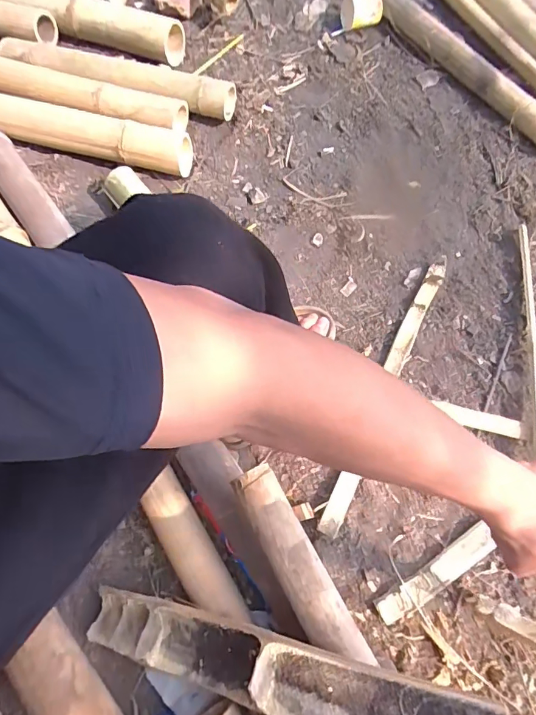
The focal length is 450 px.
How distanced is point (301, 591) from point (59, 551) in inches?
13.87

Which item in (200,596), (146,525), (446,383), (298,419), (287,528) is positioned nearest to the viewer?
(298,419)

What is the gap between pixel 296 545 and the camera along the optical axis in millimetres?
551

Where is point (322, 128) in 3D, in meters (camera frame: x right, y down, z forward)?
(0.116, -0.483, 0.931)

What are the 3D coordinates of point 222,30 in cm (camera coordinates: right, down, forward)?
(-10.2, -74.1, 99.6)

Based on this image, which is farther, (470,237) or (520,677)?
(470,237)

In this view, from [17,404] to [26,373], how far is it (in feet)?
0.04

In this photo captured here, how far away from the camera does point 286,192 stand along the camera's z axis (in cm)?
90.0

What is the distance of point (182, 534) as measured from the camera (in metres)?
0.65

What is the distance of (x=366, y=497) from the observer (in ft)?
2.36

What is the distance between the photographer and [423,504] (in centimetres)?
71.9

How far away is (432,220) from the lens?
0.86 meters

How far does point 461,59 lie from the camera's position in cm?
94.2

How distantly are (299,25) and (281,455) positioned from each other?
0.99 metres

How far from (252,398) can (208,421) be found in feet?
0.07

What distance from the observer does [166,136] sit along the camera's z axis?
2.788 ft

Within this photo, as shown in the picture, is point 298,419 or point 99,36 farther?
point 99,36

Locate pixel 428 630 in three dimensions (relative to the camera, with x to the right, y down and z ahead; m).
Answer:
(0.234, 0.399, 0.662)

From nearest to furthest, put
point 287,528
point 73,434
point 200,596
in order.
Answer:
point 73,434, point 287,528, point 200,596

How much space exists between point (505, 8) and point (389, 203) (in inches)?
20.79

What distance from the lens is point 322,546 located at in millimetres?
695

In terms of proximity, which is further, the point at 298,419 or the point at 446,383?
the point at 446,383

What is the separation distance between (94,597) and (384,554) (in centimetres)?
44.6
